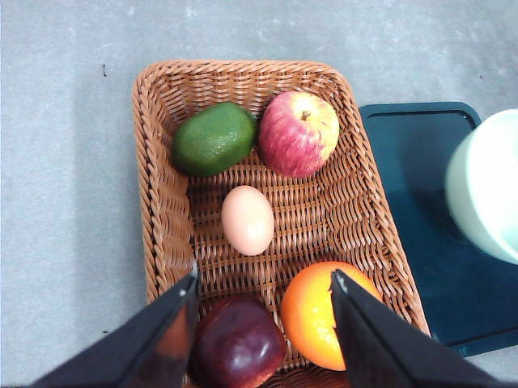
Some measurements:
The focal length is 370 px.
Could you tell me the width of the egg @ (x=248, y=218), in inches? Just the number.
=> 1.8
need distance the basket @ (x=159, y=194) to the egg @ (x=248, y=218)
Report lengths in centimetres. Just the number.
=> 7.1
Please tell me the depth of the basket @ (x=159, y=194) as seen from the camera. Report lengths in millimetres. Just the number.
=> 280
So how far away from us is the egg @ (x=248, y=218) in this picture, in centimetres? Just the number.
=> 29.6
